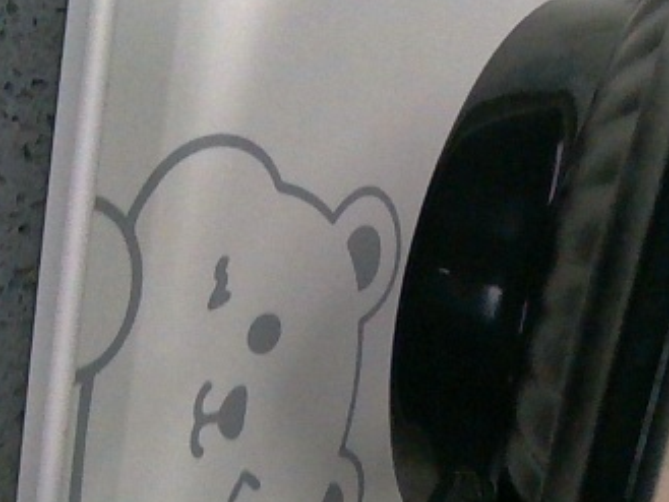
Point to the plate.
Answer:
(476, 324)

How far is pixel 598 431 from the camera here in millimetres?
58

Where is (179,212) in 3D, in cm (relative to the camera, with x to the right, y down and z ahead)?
(-2.7, -0.7, 14.7)

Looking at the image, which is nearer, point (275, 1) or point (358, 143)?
point (275, 1)

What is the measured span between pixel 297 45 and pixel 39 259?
6.7 centimetres

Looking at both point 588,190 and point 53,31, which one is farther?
point 53,31

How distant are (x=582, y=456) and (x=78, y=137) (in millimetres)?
86

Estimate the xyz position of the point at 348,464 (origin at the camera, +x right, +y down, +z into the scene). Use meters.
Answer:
(0.004, 0.055, 0.206)

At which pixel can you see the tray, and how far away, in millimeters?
(306, 17), 166 millimeters

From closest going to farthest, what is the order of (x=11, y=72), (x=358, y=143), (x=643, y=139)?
(x=643, y=139)
(x=11, y=72)
(x=358, y=143)

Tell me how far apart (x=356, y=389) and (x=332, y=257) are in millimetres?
38

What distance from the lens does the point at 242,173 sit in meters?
0.158

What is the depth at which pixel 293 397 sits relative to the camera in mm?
182

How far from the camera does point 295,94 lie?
167 mm

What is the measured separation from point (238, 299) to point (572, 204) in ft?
0.299

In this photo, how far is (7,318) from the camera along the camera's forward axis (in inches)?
5.00

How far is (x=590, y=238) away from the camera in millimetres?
75

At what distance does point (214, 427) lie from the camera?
0.163 meters

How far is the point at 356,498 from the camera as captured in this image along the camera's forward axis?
21.2 centimetres
